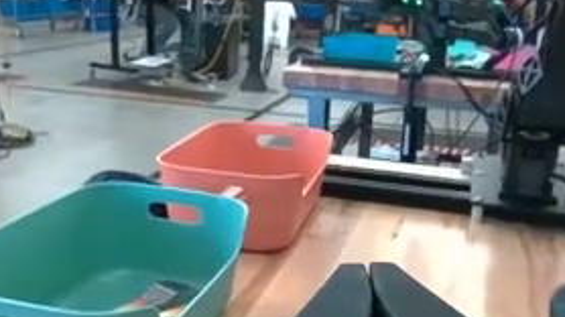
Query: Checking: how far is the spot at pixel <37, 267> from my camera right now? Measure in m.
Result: about 0.49 meters
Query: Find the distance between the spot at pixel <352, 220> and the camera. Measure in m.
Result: about 0.71 meters
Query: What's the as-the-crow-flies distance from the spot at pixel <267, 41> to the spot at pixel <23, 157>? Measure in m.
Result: about 2.39 meters
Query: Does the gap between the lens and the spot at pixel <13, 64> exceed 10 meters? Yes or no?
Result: no
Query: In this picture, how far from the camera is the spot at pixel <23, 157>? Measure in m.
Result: about 3.84 meters
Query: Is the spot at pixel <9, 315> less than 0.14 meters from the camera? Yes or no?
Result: no
